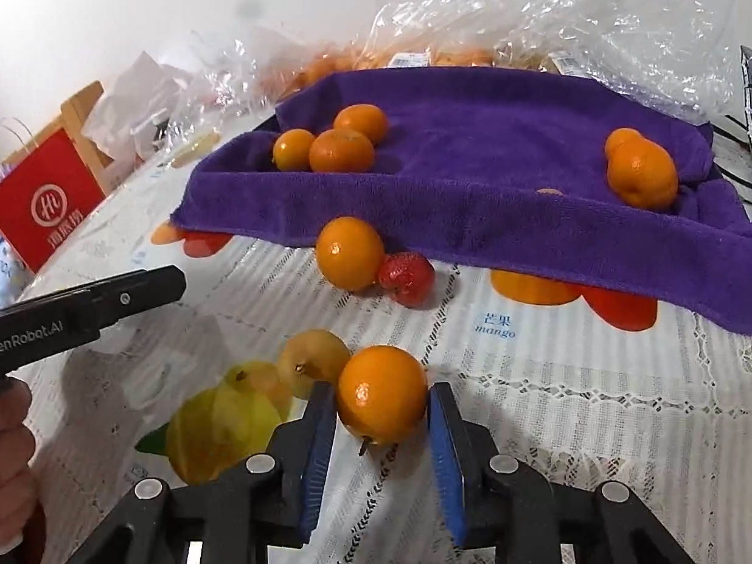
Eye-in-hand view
**Question:** I need the width of the large orange @ (382, 390).
**Answer:** It's about 28 mm across.

**Question:** Is it the large orange @ (382, 390) or the purple towel that's farther from the camera?
**Answer:** It would be the purple towel.

